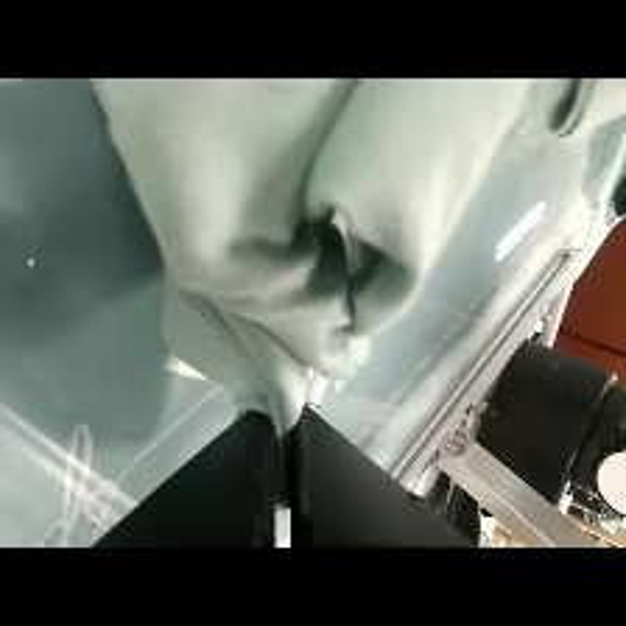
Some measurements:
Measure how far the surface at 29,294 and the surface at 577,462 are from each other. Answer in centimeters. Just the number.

43.7

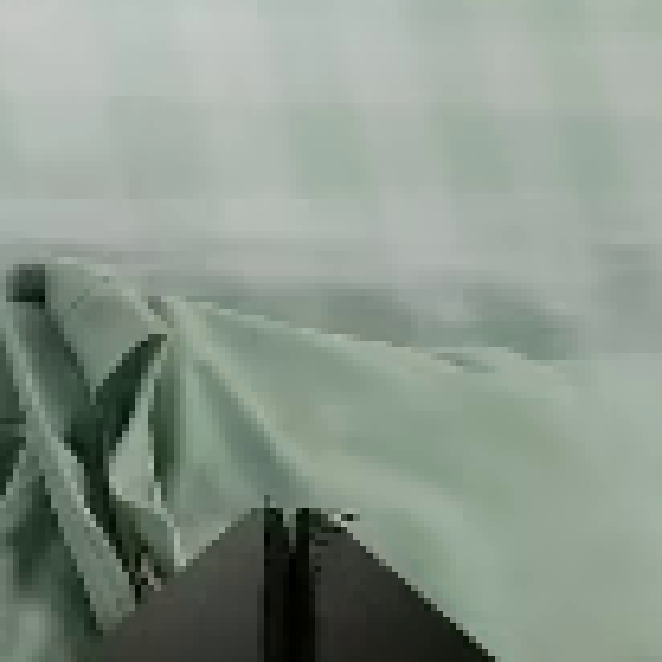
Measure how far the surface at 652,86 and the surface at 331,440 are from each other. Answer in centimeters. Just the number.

29.6

